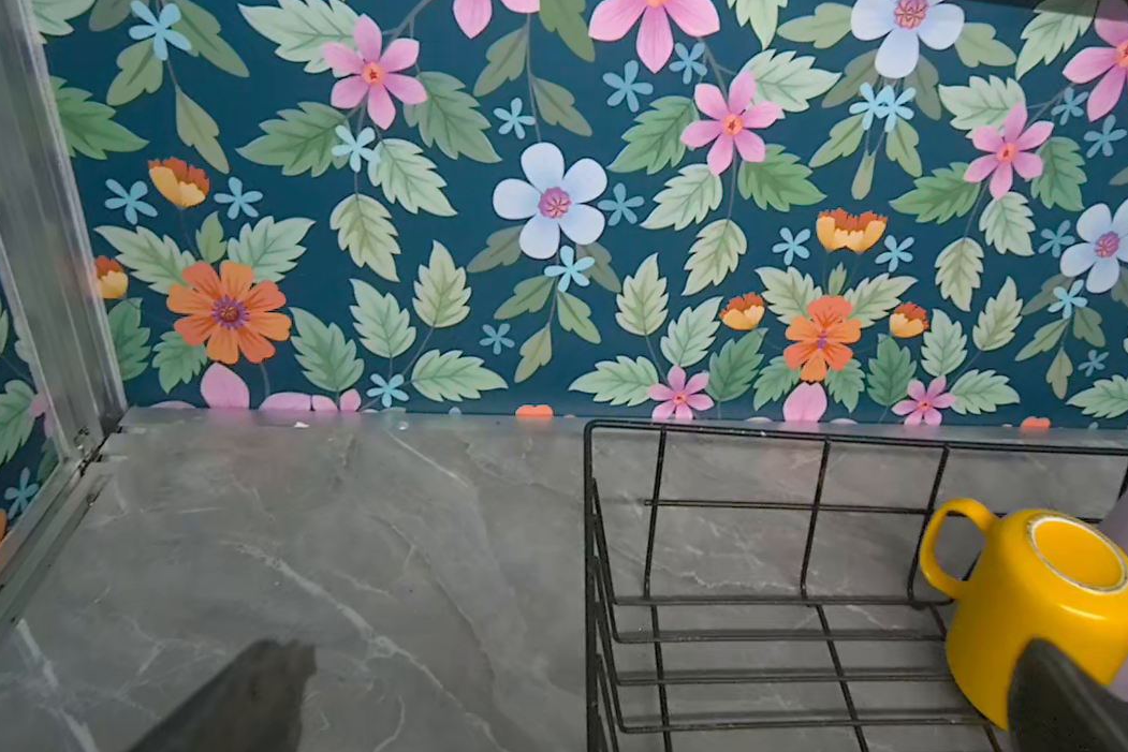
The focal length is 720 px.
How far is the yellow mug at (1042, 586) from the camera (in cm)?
39.5
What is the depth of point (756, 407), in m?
0.679
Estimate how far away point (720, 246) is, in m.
0.601
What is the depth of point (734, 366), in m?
0.655
